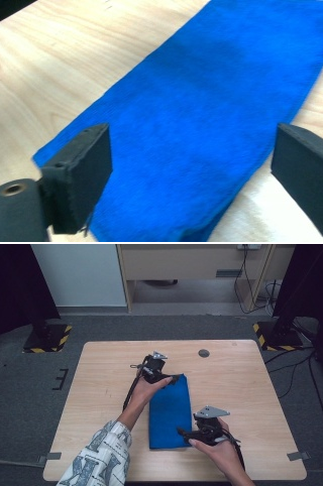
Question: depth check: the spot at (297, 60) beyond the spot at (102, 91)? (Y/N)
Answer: N.

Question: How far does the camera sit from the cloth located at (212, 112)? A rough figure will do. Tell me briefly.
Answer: The camera is 182 millimetres from the cloth located at (212, 112).

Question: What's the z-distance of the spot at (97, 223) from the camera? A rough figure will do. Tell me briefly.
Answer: 151 millimetres from the camera.

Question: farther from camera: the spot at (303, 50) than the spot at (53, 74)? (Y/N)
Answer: N.

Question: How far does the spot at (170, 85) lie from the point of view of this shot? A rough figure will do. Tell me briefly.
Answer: I'd estimate 211 millimetres.

